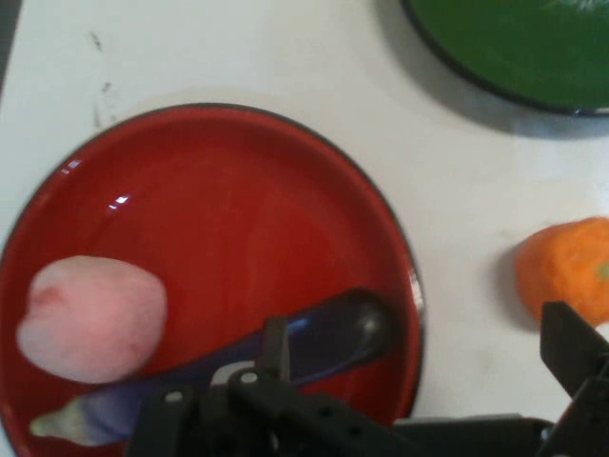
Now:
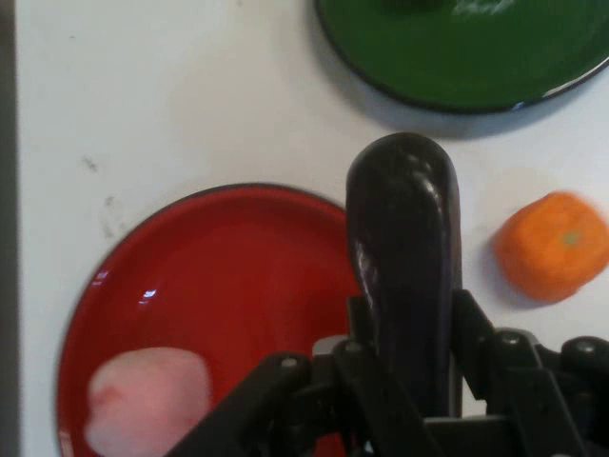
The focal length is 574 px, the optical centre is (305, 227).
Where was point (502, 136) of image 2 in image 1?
[557, 140]
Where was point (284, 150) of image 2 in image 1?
[315, 87]
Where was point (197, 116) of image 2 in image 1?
[229, 21]
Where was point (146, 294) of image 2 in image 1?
[118, 199]
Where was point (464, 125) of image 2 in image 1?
[520, 115]
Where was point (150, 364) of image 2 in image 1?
[105, 276]
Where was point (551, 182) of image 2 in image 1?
[594, 204]
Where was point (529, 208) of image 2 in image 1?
[570, 225]
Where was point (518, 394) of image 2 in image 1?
on the gripper
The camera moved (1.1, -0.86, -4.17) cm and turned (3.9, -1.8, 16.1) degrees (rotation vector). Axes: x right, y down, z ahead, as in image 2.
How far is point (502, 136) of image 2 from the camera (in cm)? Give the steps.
In image 1: (557, 140)
Lens distortion: small
With the camera's turn undone = (557, 140) rotated by (-3.9, 1.8, -16.1) degrees = (547, 109)
Shift in x = 547 − 502 = 45 px
Pixels from centre = 547 − 305 = 242 px
Depth = (focal length × move right − pixels from centre × move ahead) ÷ shift = (574 × 1.1 − 242 × (-4.17)) ÷ 45 = (631.4 − (-1009.14)) ÷ 45 = 1640.54 ÷ 45 = 36.5 cm
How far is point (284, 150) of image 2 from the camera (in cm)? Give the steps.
In image 1: (315, 87)
Lens distortion: small
With the camera's turn undone = (315, 87) rotated by (-3.9, 1.8, -16.1) degrees = (299, 127)
Shift in y = 127 − 150 = -23 px
Pixels from centre = 127 − 227 = -100 px
Depth = (focal length × move down − pixels from centre × move ahead) ÷ shift = (574 × (-0.86) − (-100) × (-4.17)) ÷ (-23) = (-493.64 − 417) ÷ (-23) = -910.64 ÷ (-23) = 39.6 cm
